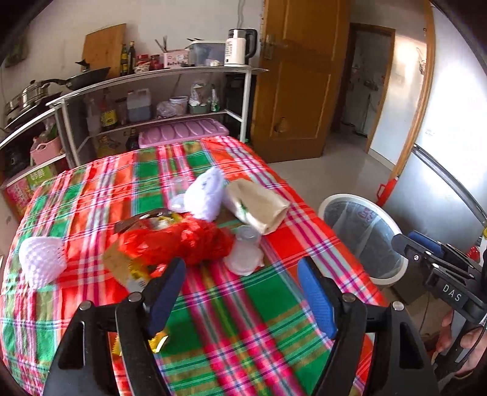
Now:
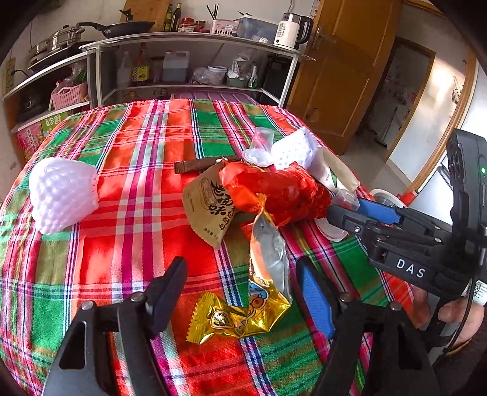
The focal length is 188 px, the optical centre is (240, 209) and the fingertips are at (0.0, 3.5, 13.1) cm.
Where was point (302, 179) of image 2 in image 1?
[183, 232]
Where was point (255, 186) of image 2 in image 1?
[138, 250]
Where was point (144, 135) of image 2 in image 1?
[96, 199]
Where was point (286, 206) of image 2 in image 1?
[166, 259]
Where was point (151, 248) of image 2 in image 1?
[98, 293]
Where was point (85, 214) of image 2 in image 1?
[58, 273]
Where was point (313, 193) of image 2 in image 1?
[192, 243]
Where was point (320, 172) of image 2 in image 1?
[234, 208]
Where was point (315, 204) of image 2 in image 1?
[204, 249]
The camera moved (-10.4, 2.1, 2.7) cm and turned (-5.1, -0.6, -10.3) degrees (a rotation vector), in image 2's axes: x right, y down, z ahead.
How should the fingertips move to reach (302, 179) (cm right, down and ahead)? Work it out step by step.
Match in image 1: (183, 232)
Lens distortion: small
With the camera's turn undone = (183, 232) rotated by (5.1, 0.6, 10.3) degrees = (184, 205)
Parallax in x = 184 - 302 = -118 px
Pixels from centre = 184 - 240 = -56 px
Depth = (focal length * move right - pixels from centre * move ahead) / parallax = (188 * (-10.4) - (-56) * 2.7) / (-118) = (-1955.2 - (-151.2)) / (-118) = -1804 / (-118) = 15.3 cm
Right of the camera: about 5.2 cm
Down from the camera: about -2.6 cm
From the fingertips = (right, down, depth) - fingertips = (5.2, -2.6, 15.3) - (0.0, 3.5, 13.1) = (5.2, -6.1, 2.2) cm
Is that point where the fingertips would close? no
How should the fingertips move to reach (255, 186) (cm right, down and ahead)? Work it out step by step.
Match in image 1: (138, 250)
Lens distortion: too large to triangulate
Estimated depth: about 12.3 cm
Right of the camera = (x - centre x) * depth / focal length = (255 - 240) * 12.3 / 188 = 1.0 cm
Down from the camera = (y - centre y) * depth / focal length = (186 - 209) * 12.3 / 188 = -1.5 cm
From the fingertips = (right, down, depth) - fingertips = (1.0, -1.5, 12.3) - (0.0, 3.5, 13.1) = (1.0, -5.0, -0.8) cm
Is that point where the fingertips would close? no
